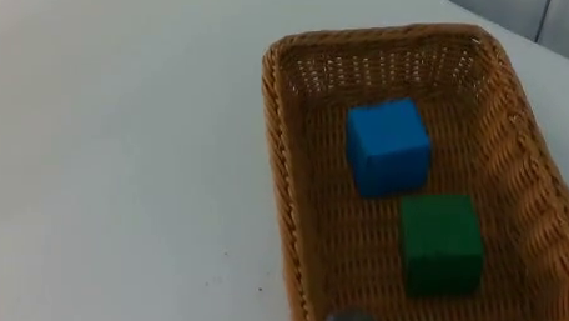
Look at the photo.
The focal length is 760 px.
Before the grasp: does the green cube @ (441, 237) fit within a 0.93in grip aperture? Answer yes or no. No.
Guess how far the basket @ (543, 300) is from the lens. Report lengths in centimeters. 51.0cm.
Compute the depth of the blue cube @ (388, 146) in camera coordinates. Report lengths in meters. 0.543m.
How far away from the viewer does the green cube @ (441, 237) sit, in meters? 0.492m.
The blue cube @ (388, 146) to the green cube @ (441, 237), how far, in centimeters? 8.3cm.
